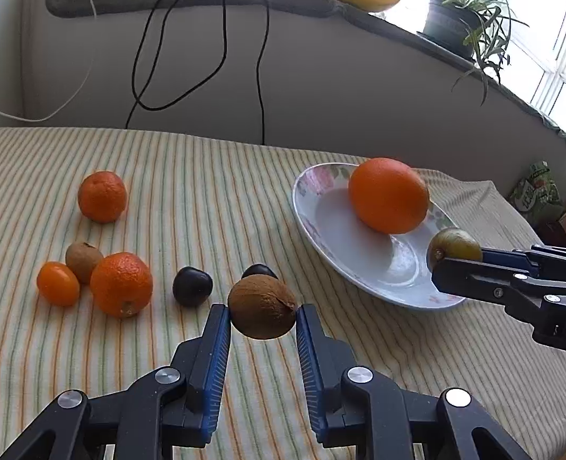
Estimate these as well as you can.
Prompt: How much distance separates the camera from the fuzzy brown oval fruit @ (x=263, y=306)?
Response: Approximately 11.3 cm.

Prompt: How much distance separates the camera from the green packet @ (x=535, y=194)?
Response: Approximately 70.9 cm.

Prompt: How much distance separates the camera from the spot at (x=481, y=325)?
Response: Approximately 24.3 cm.

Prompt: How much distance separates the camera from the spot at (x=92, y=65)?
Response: Approximately 35.9 cm.

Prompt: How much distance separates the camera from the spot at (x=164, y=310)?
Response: Approximately 18.2 cm.

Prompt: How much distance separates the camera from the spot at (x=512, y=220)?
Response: Approximately 43.3 cm.

